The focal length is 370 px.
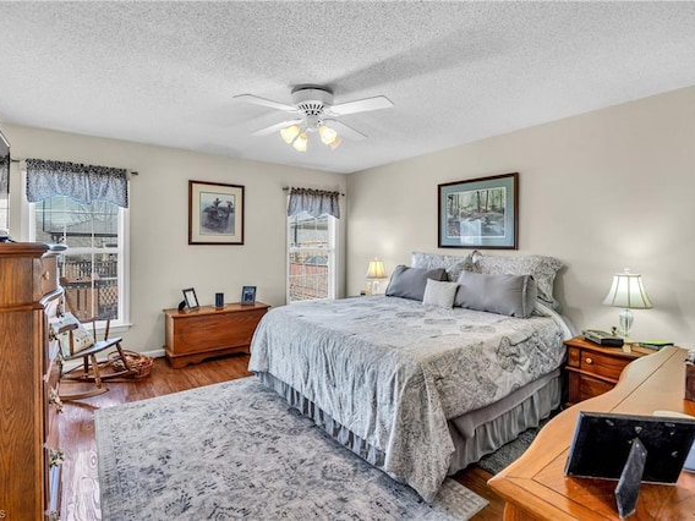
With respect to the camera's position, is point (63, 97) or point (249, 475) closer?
point (249, 475)

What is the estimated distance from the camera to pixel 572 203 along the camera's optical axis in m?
3.27

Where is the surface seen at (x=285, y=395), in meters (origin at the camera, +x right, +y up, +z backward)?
(-0.52, -1.14, -3.09)

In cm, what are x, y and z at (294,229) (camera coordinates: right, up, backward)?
(-79, 46, -539)

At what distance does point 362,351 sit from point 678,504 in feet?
5.22

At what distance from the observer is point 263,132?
307cm

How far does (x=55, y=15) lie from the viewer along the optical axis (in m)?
1.81

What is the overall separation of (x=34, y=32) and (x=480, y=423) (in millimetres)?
3303

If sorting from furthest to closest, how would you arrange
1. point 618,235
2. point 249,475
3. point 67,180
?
point 67,180 > point 618,235 > point 249,475

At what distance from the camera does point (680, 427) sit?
30.7 inches

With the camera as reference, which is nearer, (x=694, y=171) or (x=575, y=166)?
(x=694, y=171)

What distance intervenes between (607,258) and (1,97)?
4956 mm

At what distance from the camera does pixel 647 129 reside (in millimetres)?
2814

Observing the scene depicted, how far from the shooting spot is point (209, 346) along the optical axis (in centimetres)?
418

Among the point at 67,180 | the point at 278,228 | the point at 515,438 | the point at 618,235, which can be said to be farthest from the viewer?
the point at 278,228

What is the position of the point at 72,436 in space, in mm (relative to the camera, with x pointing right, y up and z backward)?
(-1907, -1218, -2531)

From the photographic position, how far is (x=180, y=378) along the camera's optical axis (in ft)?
12.0

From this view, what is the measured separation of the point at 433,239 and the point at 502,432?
8.14 ft

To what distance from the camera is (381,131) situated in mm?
3651

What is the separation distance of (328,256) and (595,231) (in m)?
3.59

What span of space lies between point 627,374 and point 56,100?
411 centimetres

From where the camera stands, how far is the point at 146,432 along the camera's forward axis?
2.58 m
